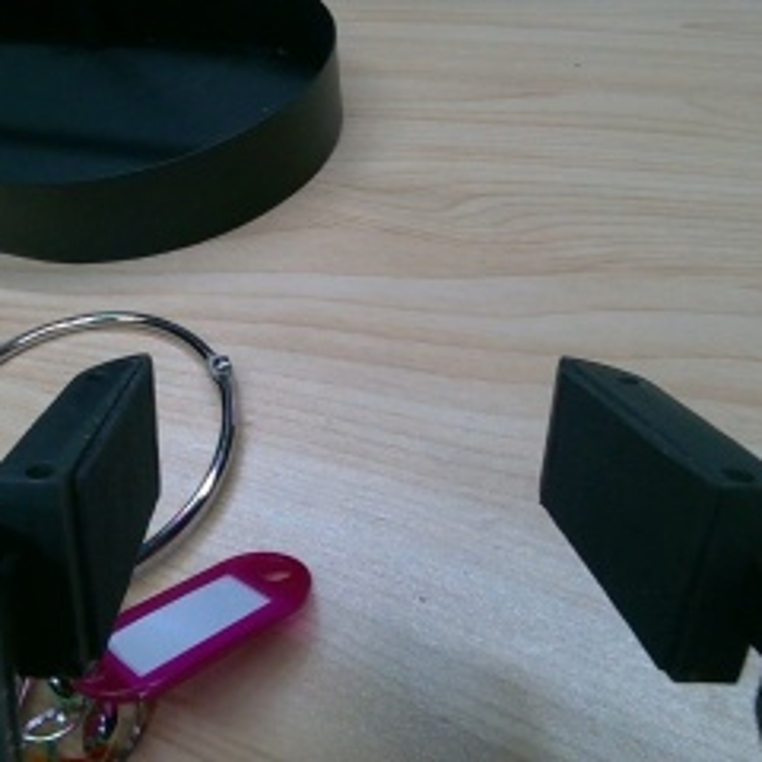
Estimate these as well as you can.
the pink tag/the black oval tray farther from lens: The black oval tray.
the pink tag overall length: 4.7 cm.
